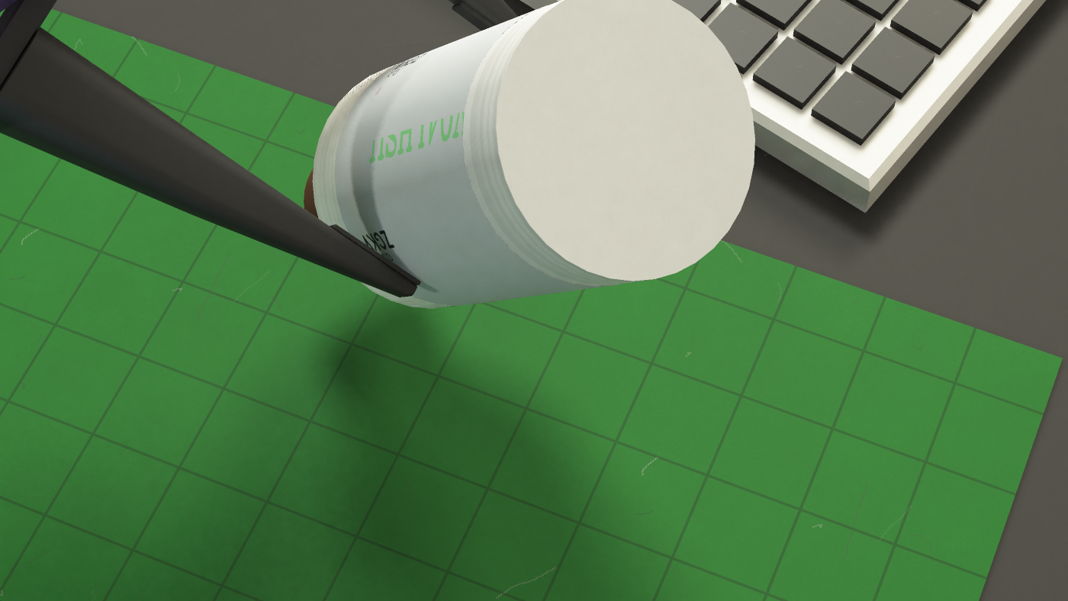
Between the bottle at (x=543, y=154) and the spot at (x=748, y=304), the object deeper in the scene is the spot at (x=748, y=304).
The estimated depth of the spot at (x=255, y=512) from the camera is 0.55 metres.
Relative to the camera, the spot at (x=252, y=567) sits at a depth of 0.55 metres.
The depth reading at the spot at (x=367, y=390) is 0.57 metres.
